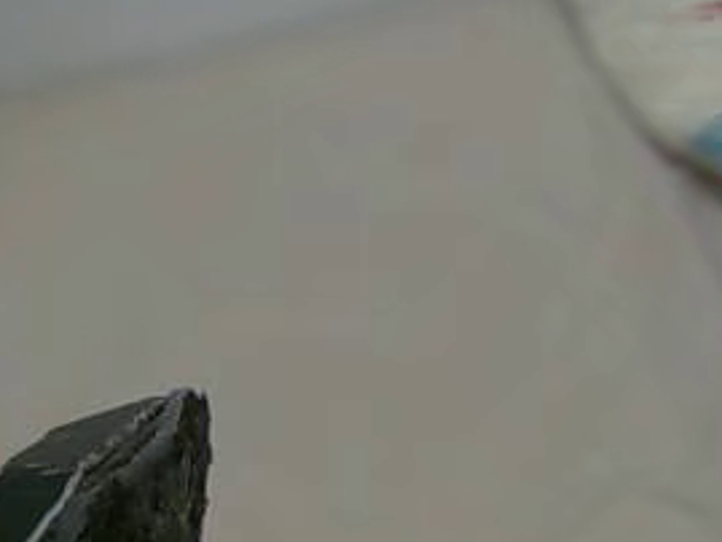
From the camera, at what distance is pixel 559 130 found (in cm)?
74.7

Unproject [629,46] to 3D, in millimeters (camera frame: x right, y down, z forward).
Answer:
(186, -154, 763)

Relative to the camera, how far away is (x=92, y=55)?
915 millimetres

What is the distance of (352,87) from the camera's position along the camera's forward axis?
83.2 cm

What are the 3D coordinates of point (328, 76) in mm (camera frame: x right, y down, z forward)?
(-24, -148, 851)

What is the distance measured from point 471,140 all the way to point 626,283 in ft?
0.636

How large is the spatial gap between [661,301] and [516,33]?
32.9cm

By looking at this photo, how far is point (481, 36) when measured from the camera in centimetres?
85.7

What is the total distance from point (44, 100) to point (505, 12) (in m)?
0.375

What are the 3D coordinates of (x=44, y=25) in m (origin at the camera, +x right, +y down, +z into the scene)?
(-0.255, -0.197, 0.896)

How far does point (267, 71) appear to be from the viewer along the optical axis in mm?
868

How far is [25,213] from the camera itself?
2.565 feet

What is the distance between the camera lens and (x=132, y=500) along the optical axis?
0.270 feet

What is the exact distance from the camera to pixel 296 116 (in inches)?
32.12

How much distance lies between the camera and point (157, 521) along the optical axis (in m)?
0.089
